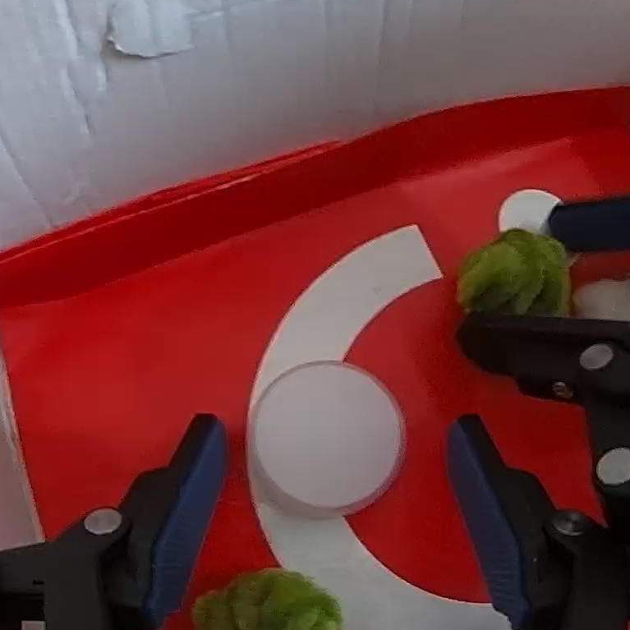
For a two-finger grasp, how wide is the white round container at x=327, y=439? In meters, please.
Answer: A gripper closing on the white round container at x=327, y=439 needs an opening of about 0.037 meters.
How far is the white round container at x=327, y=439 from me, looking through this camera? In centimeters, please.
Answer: The white round container at x=327, y=439 lies at roughly 11.9 centimeters from the camera.
